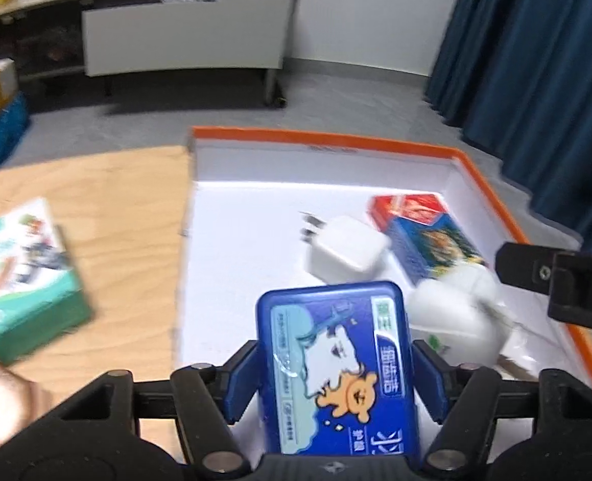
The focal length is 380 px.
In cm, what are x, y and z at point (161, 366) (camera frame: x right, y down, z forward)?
(-7.3, 6.6, 18.8)

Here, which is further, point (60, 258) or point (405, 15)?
point (405, 15)

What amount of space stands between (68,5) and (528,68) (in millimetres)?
1555

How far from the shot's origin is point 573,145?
87.3cm

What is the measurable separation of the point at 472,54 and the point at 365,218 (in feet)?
4.39

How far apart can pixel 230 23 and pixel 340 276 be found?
1.00 meters

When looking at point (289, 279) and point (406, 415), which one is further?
point (289, 279)

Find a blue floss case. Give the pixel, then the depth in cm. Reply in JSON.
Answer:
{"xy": [338, 367], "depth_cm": 12.7}

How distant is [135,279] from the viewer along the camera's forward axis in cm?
22.7

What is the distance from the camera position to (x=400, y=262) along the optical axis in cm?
25.9

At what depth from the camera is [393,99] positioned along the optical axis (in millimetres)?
1538

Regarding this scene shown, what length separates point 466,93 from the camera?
4.377ft

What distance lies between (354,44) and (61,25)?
119.9cm

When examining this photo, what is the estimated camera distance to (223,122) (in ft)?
3.84

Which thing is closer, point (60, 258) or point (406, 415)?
point (406, 415)

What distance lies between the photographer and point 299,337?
13.5 centimetres

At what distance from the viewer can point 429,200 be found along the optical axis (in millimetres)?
292

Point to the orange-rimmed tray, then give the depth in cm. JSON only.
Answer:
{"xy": [475, 176], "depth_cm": 28.8}

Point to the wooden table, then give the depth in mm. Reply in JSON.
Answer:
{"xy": [109, 189], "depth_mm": 288}

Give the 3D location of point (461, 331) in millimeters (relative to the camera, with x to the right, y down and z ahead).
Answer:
(81, 44, 170)
